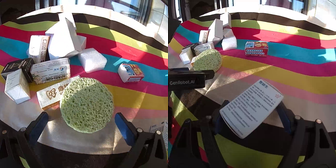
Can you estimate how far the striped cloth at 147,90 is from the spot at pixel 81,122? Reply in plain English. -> Somewhere around 187 mm.
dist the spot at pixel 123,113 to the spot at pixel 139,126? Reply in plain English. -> Estimated: 46 mm.
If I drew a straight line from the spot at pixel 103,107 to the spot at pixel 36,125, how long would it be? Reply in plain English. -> Close to 88 mm.
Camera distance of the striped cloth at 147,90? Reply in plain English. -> I'd say 160 mm.
